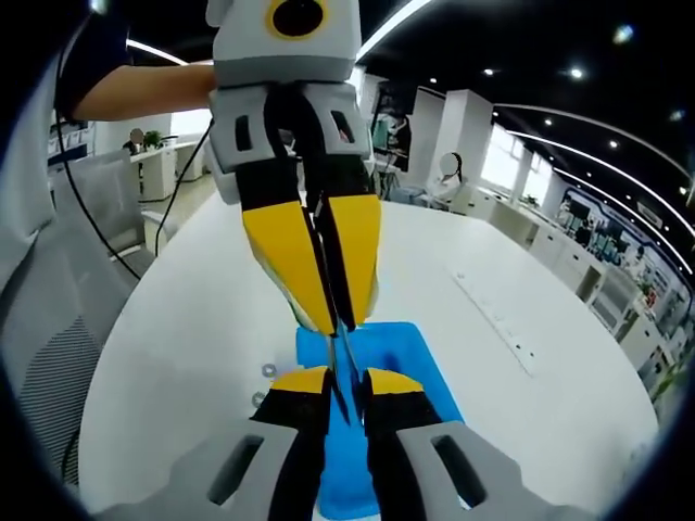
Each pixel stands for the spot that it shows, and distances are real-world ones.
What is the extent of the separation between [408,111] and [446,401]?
6.436ft

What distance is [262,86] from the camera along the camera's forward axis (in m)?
0.088

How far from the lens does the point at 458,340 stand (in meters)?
0.293

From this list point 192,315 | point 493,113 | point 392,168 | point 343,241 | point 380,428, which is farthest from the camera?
point 493,113

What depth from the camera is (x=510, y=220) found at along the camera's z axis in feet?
8.187

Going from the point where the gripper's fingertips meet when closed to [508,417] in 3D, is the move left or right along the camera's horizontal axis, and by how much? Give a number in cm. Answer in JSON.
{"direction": "right", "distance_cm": 18.9}

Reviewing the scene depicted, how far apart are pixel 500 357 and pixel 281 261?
34.4cm

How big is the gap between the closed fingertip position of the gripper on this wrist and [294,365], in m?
0.122

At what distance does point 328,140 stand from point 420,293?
0.328 metres

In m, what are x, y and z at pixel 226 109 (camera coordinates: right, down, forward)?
(-0.060, -0.076, 0.080)

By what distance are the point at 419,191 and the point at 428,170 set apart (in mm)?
2596

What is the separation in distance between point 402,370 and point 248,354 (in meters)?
0.169

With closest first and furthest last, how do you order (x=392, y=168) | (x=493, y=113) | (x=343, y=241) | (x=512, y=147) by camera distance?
(x=343, y=241) → (x=392, y=168) → (x=493, y=113) → (x=512, y=147)

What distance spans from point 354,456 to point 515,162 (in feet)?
20.661

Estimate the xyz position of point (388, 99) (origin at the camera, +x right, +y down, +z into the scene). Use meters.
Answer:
(0.328, -1.424, 1.576)

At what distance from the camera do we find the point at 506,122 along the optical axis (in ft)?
11.381

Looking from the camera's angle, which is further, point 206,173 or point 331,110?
point 206,173

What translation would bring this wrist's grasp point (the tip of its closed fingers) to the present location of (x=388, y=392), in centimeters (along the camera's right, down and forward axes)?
(1.2, -1.0, -4.3)

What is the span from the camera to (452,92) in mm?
3150

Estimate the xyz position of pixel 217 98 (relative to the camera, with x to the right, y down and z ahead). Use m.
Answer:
(-0.068, -0.086, 0.080)

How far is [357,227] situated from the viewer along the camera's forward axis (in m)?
0.083

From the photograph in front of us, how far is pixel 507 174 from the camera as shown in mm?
4245

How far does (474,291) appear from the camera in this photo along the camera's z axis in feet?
1.361

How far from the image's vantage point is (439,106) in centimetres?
367.6

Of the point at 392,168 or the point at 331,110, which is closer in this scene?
the point at 331,110

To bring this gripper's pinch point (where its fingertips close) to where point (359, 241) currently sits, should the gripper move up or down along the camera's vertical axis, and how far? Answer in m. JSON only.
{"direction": "up", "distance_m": 0.070}

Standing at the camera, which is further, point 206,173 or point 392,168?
point 206,173
